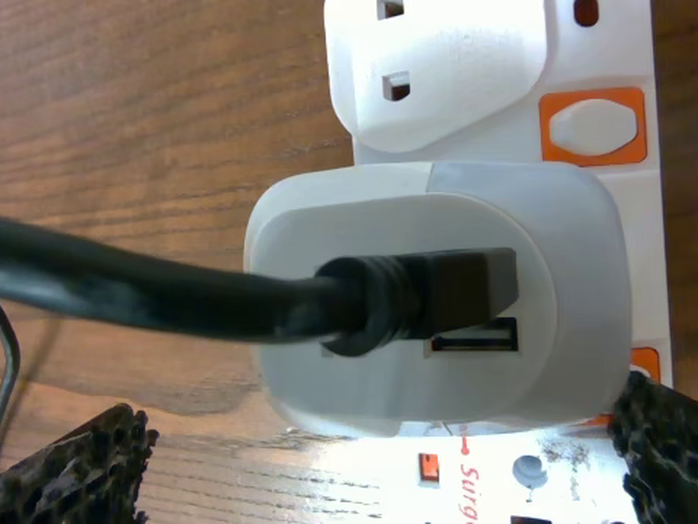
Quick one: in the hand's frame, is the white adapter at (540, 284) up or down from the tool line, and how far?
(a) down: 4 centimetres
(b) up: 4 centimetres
b
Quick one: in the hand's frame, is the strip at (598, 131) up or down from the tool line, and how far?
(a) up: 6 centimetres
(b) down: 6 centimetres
a
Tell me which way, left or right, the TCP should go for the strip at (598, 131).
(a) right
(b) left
a
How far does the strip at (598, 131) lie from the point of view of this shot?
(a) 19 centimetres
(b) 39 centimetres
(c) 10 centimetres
c
